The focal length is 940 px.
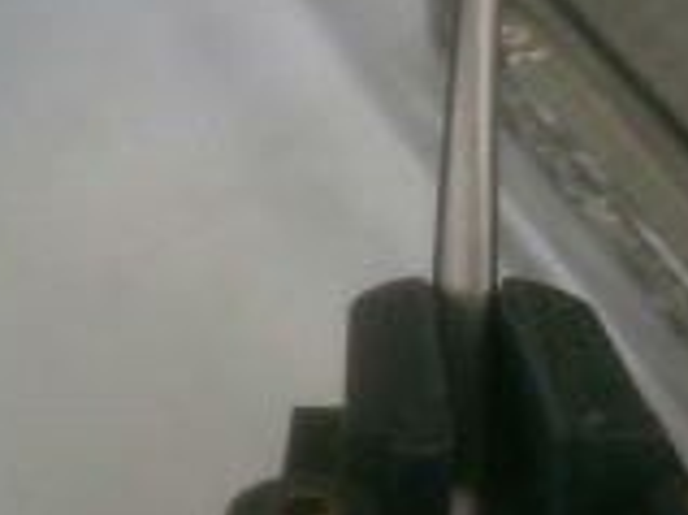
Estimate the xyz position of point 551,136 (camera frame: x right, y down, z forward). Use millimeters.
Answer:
(48, -28, 217)

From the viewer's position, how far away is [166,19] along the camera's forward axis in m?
0.27

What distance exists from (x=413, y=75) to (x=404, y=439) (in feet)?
0.65

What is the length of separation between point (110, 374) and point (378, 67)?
106mm

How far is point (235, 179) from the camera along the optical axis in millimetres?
249

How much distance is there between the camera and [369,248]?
0.779ft

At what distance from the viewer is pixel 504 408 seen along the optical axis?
79 millimetres

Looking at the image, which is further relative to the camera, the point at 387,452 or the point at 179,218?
the point at 179,218

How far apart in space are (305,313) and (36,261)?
0.07 metres

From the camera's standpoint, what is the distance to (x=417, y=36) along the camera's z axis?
0.830ft

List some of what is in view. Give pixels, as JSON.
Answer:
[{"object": "fork", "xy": [465, 97]}]

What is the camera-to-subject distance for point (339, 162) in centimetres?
24.6

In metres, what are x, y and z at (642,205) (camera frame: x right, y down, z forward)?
(0.062, -0.011, 0.192)

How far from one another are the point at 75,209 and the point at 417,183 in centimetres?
9.1

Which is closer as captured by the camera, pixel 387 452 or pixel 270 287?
pixel 387 452

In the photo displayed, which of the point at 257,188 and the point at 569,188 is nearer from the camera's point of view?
the point at 569,188

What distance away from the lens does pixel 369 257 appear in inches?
9.31

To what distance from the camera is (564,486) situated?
2.52 inches
